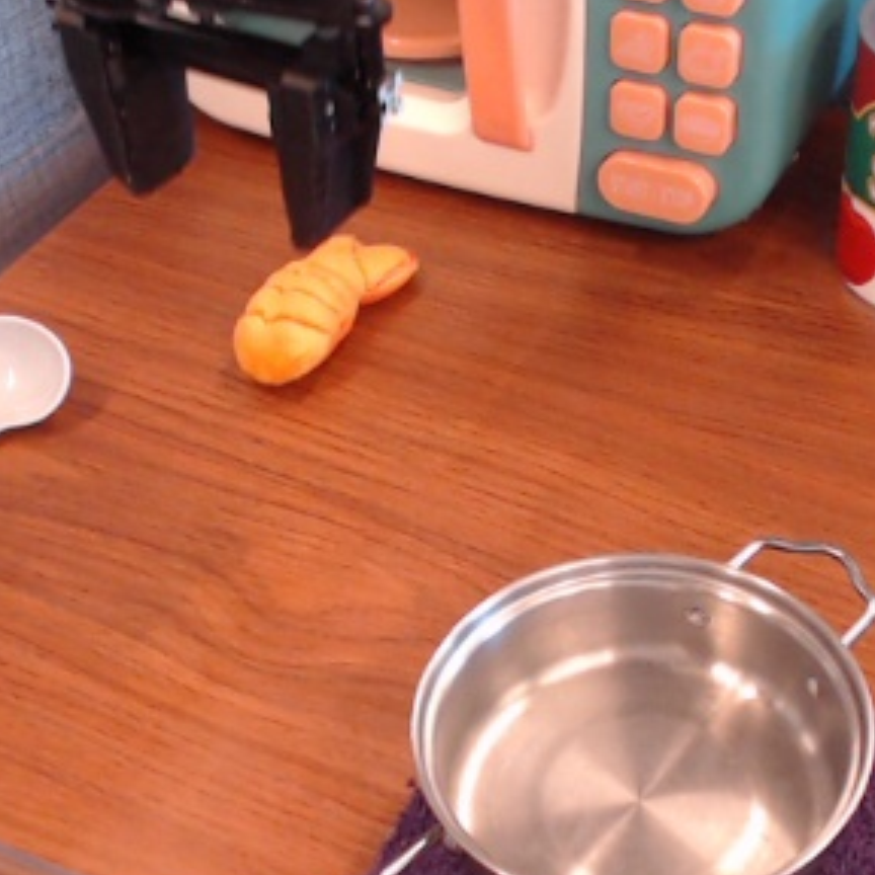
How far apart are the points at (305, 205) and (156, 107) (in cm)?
5.8
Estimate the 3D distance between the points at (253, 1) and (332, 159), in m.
0.04
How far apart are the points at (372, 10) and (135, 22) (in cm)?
7.1
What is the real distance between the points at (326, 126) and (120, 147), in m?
0.07
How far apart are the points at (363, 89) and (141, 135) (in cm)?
7.9
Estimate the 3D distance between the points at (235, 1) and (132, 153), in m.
0.07
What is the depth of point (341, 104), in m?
0.44
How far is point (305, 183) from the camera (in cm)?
45.5
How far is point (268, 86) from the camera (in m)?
0.45
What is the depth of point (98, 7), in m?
0.46
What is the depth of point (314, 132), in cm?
44.0
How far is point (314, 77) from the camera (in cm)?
43.4
